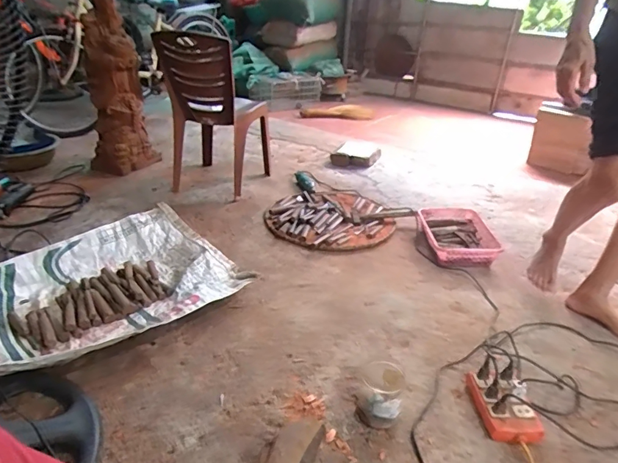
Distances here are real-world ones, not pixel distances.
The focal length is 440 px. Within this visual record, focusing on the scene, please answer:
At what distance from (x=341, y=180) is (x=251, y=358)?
117.0 centimetres

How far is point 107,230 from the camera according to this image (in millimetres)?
1301

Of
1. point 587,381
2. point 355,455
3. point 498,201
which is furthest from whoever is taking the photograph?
point 498,201

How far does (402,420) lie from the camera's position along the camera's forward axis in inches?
36.53

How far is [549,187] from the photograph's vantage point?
6.691ft

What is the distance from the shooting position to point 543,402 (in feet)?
3.291

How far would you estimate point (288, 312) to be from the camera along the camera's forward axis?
1224 millimetres

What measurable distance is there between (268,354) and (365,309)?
0.322 metres

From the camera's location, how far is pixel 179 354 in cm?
104.1

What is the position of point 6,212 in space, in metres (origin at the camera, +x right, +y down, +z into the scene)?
(-0.972, -0.060, 1.400)

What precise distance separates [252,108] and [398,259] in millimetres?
847

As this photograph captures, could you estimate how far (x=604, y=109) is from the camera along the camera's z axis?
985 millimetres

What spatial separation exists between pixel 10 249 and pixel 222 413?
2.792ft

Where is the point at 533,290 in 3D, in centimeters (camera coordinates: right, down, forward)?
(67.8, 17.8, 135.1)

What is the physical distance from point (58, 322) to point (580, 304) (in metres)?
1.393

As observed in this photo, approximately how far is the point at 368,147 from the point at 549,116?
86.9 centimetres

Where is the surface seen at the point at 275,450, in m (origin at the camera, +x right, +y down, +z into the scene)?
(-0.061, 0.397, 0.798)

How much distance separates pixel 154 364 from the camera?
100.6 cm

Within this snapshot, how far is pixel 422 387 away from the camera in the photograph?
1017mm

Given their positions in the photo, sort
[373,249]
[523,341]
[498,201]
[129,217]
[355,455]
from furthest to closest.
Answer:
1. [498,201]
2. [373,249]
3. [129,217]
4. [523,341]
5. [355,455]

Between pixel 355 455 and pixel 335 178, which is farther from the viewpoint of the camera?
pixel 335 178

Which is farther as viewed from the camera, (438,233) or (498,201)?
(498,201)
